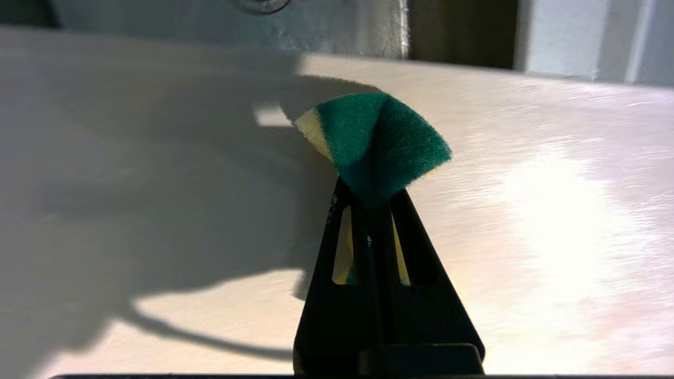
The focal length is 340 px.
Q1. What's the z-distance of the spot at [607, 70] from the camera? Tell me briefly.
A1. Roughly 50.8cm from the viewpoint.

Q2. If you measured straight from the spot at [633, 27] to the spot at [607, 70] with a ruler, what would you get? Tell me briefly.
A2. Approximately 6.1cm.

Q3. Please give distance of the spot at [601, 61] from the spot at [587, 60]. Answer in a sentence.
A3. They're about 2.1cm apart.

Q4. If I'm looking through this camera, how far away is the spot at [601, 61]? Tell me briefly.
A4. Estimated at 50.8cm.

